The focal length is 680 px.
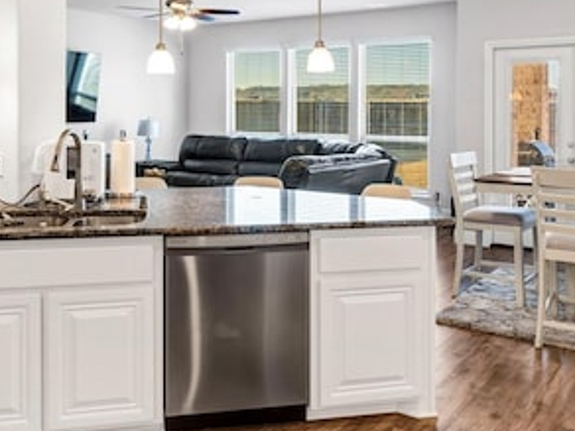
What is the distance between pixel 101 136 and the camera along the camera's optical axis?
9507 mm

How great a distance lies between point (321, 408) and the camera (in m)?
3.01

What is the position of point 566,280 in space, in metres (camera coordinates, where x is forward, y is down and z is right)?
(4.49, 0.42, 1.83)

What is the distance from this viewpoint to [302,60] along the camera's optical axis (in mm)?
9634

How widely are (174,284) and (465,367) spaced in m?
1.73

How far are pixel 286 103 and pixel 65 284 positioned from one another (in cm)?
740

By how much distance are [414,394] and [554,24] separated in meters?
4.40

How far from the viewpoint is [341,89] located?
30.7 feet

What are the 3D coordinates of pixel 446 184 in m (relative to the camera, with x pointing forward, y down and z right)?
(8.58, -0.41, 2.01)

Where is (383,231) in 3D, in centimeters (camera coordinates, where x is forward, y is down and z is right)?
(292, 6, 41)

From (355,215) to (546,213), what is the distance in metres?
1.44

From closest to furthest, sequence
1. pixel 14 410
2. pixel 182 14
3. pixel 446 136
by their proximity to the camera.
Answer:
pixel 14 410
pixel 182 14
pixel 446 136

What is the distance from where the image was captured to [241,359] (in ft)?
9.60

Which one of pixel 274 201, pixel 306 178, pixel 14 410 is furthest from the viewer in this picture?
pixel 306 178

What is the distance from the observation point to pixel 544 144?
20.7 ft

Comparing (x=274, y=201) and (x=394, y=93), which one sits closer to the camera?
(x=274, y=201)

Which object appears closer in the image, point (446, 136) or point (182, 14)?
point (182, 14)

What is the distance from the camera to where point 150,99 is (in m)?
10.1

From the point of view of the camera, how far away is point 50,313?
106 inches

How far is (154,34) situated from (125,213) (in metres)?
7.64

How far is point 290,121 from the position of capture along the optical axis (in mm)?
9777

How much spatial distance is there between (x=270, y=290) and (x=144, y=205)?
80 centimetres

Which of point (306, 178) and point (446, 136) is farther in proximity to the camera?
point (446, 136)
